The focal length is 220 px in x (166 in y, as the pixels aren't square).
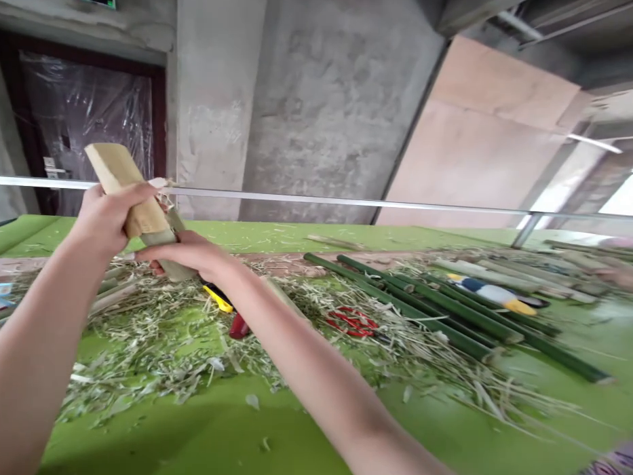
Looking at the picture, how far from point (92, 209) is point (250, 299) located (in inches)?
7.43

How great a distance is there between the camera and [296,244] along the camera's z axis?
0.974 meters

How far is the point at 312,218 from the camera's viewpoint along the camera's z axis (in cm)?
297.9

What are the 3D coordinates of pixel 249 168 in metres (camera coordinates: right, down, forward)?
(-0.629, -0.894, 2.023)

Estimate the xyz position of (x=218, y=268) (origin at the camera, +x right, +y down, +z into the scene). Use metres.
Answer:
(-0.098, 0.043, 0.205)

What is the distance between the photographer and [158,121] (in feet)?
4.719

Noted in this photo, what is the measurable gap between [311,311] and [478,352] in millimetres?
252

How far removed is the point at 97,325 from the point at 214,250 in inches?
11.23

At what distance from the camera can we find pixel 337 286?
61.4 centimetres

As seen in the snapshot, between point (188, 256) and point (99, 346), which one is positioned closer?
point (188, 256)

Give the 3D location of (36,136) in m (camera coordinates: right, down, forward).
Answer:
(-1.854, -0.935, 0.952)

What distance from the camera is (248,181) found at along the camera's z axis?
2106 millimetres

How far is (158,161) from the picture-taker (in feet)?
4.815

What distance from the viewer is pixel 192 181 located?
1.384 meters

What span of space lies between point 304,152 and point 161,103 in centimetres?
144.9

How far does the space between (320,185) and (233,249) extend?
225.7 cm

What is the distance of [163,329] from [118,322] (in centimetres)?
7.7

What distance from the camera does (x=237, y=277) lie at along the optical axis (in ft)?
0.680

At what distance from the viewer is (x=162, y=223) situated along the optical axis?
0.630ft
